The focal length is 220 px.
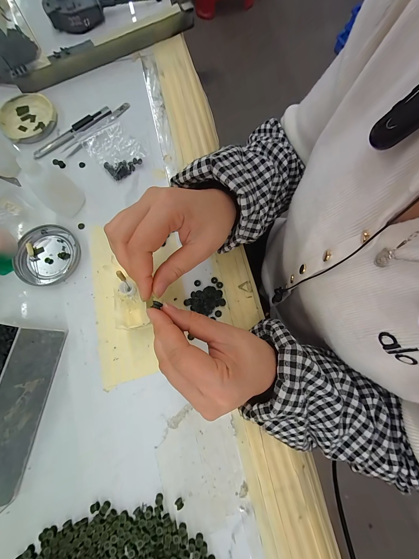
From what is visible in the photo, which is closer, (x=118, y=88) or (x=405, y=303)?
(x=405, y=303)

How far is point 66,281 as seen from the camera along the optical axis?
27.2cm

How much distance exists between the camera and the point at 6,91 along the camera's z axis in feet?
1.132

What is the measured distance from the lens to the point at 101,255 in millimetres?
280

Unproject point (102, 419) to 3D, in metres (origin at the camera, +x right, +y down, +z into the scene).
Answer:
(-0.120, 0.157, 0.236)

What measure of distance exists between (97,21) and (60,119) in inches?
8.03

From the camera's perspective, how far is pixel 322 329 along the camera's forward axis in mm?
223

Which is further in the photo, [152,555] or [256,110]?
[256,110]

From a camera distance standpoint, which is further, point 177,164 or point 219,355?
point 177,164

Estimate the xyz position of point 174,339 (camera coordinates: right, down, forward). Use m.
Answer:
(-0.025, 0.043, 0.153)

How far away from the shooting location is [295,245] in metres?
0.253

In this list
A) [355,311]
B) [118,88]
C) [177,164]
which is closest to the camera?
[355,311]

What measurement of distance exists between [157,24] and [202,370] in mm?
512

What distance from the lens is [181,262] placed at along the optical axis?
0.181m

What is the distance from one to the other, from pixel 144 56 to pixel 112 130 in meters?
0.155

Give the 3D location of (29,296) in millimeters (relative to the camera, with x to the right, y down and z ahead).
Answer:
(-224, 21, 266)

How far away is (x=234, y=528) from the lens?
0.701 feet

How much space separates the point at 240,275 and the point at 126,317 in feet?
0.474

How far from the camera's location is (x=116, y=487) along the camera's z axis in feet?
0.719

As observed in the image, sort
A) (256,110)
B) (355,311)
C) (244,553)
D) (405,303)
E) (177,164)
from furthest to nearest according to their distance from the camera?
(256,110) → (177,164) → (244,553) → (355,311) → (405,303)

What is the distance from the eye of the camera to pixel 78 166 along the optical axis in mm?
315

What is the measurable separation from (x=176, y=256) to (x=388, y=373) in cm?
19.5

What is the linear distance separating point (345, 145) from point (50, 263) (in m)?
0.346
